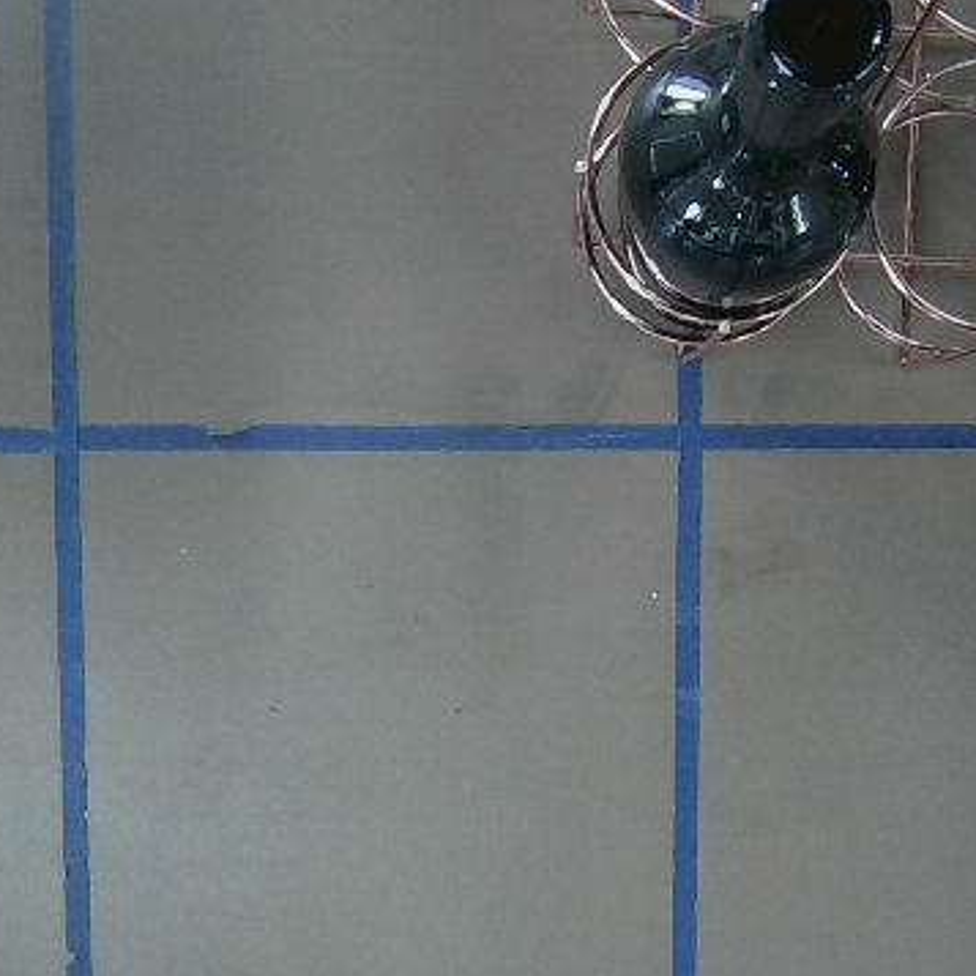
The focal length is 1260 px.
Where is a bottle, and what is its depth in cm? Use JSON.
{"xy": [753, 124], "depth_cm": 28.6}
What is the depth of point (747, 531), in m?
0.51
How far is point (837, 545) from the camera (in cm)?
50.8
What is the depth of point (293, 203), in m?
0.49
